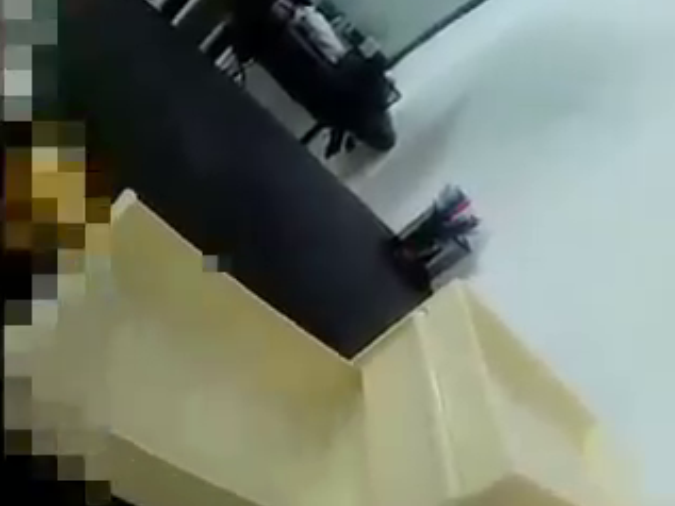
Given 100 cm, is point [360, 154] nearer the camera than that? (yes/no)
No.

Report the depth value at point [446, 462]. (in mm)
177

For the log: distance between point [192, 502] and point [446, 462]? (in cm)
11.5

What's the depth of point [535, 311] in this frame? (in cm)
50.1

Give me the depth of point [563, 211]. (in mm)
580

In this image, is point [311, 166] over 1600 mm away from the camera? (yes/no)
No.

